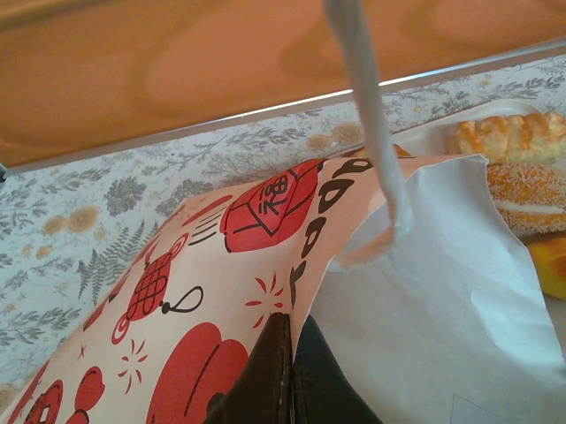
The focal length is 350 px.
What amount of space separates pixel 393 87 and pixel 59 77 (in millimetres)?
448

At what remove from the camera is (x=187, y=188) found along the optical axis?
43.8cm

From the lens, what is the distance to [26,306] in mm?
384

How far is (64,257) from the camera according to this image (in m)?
0.41

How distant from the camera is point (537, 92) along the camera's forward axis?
42.3 centimetres

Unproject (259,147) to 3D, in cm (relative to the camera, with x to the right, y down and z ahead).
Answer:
(-3.1, -8.3, 45.4)

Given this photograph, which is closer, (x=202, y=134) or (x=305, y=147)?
(x=305, y=147)

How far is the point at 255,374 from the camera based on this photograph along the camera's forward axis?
6.2 cm

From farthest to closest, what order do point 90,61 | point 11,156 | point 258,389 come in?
point 11,156
point 90,61
point 258,389

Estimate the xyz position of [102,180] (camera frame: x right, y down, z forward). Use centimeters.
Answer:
(-25.0, -4.2, 47.4)

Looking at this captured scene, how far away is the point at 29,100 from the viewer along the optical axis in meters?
0.47

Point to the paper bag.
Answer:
[221,283]

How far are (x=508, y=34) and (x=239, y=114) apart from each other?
1.298ft

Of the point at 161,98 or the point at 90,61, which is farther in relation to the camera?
the point at 161,98

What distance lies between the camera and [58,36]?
40.6 cm

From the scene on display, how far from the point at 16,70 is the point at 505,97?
617 mm

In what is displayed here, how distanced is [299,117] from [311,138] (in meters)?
0.04

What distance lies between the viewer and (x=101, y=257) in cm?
40.3
